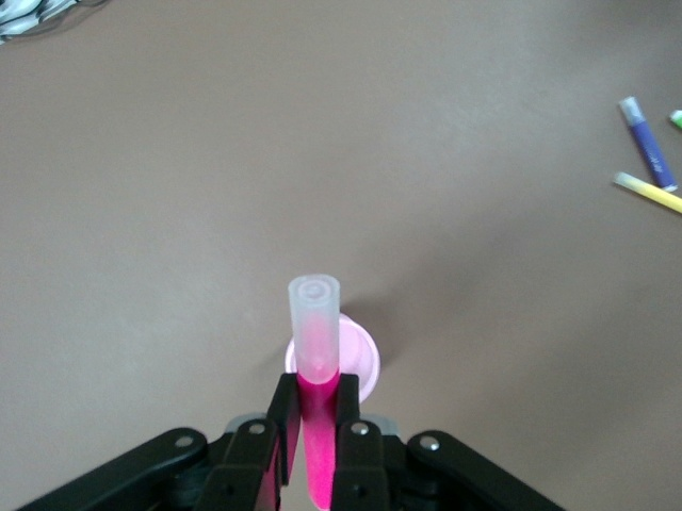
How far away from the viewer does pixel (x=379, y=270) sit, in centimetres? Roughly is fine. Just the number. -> 50
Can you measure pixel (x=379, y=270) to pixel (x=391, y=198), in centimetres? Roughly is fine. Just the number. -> 9
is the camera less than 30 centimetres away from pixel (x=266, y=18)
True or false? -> False
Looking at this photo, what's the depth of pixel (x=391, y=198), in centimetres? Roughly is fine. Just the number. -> 51
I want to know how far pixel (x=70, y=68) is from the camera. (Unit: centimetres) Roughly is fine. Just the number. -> 48
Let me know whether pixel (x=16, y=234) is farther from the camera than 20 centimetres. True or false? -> True
